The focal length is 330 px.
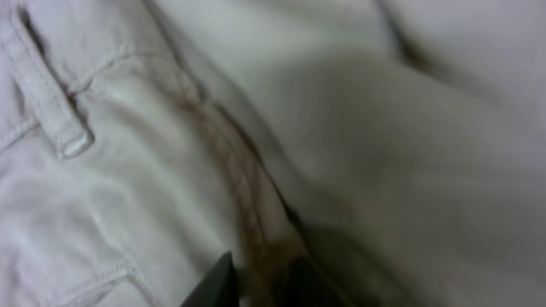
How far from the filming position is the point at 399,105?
3.95 inches

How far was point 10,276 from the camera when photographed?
0.113 metres

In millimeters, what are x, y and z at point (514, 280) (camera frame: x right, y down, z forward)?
(68, 36, 96)

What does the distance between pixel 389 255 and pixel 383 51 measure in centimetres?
6.1

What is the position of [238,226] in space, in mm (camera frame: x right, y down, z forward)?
(-10, 21, 97)

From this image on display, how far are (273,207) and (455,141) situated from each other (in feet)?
0.187

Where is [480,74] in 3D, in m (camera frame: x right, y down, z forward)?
(0.061, -0.023, 0.098)

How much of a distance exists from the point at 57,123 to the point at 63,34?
0.097 feet

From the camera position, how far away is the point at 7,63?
107 mm

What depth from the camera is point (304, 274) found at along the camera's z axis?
77 mm

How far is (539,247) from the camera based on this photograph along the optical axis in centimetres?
9.5

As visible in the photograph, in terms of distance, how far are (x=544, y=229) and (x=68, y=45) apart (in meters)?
0.153

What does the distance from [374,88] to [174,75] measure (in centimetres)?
6.3

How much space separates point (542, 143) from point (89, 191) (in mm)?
136

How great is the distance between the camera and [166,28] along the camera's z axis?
11.0 cm

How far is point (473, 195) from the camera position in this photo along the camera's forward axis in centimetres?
9.7

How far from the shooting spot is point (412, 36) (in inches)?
3.99

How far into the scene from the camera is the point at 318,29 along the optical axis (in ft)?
0.341
